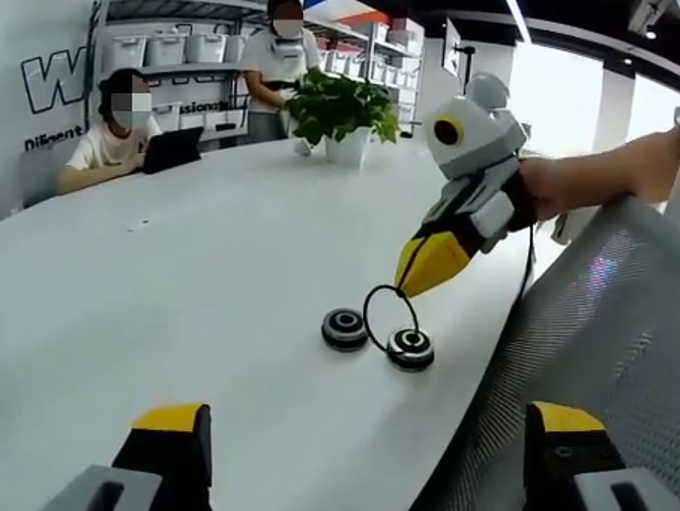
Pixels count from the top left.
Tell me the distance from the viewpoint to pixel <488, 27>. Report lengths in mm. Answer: The camera is 4106 mm from pixel <488, 27>.
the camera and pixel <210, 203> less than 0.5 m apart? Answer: No.
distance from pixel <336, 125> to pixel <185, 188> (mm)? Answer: Looks like 466 mm.
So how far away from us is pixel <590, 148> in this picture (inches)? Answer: 150.8 in.
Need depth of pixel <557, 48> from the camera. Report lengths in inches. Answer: Around 140.5 in.
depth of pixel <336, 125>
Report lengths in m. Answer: It's 0.889 m away.
